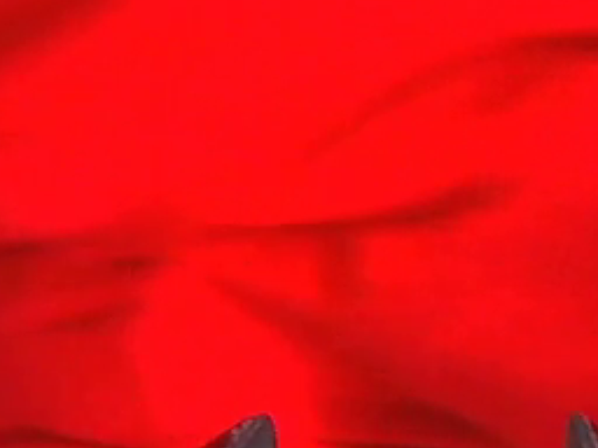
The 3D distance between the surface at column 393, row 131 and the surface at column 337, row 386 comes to 5.9 cm.
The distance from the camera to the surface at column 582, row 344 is 19.1 cm.
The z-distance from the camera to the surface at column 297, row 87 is 20.5 cm.
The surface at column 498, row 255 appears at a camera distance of 19.4 cm.
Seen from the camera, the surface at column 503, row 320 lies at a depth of 19.3 cm.
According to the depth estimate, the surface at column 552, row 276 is 19.2 cm from the camera.
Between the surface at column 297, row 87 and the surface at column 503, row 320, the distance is 6.7 cm.
